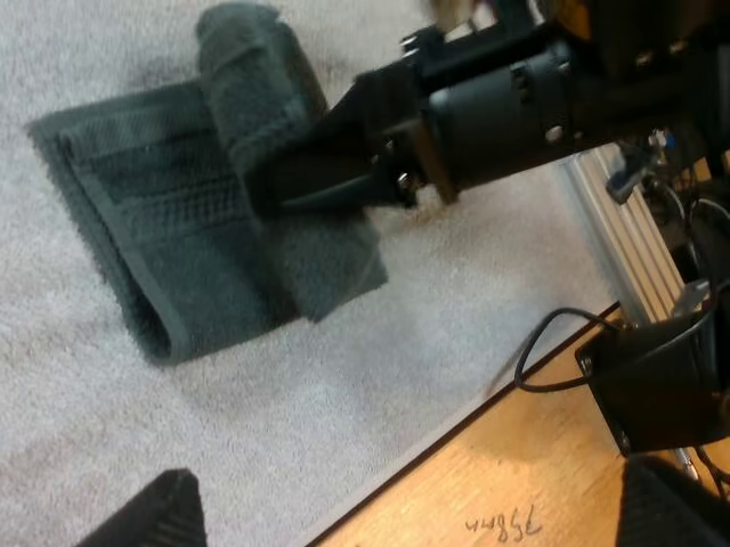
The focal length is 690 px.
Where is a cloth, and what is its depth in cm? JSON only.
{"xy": [207, 276], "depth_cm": 33.1}
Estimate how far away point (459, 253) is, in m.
0.44
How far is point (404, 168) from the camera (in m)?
0.26
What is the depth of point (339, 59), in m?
0.42
